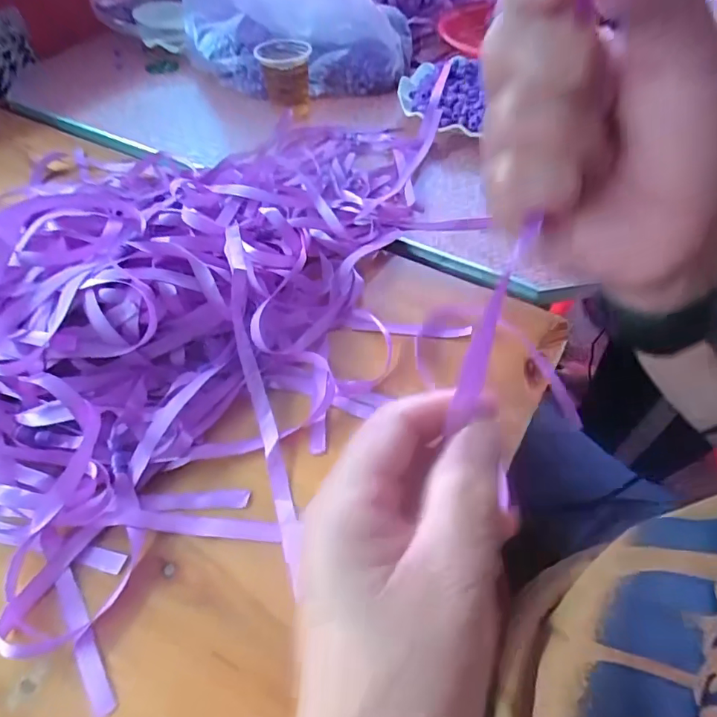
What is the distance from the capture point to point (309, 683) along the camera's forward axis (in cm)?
12.5

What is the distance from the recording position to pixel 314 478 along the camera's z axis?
0.954 ft

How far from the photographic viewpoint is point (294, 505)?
10.90 inches

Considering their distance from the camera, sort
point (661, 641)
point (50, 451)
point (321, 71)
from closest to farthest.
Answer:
point (661, 641), point (50, 451), point (321, 71)

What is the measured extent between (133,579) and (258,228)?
261mm

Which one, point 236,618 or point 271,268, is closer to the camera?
point 236,618

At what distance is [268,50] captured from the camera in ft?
1.945

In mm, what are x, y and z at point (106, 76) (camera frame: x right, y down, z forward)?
(-413, -463, 797)

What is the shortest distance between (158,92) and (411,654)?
0.743m

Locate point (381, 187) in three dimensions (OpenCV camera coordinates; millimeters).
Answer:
(23, -167, 476)

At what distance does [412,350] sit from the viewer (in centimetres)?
35.6

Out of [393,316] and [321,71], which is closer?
[393,316]

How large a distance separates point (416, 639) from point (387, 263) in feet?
1.090

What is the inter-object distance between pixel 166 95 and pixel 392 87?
303 mm

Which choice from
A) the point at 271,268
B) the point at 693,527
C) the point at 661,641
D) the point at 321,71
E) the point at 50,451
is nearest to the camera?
the point at 661,641

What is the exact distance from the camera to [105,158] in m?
0.538

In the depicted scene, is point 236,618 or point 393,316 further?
point 393,316

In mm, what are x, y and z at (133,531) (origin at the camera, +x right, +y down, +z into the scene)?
(-124, 95, 268)

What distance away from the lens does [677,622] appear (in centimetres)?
22.1

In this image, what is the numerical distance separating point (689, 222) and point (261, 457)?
0.797 feet

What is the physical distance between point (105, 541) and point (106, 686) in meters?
0.071

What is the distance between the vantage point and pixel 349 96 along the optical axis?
0.621 metres

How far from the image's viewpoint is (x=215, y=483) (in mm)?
293
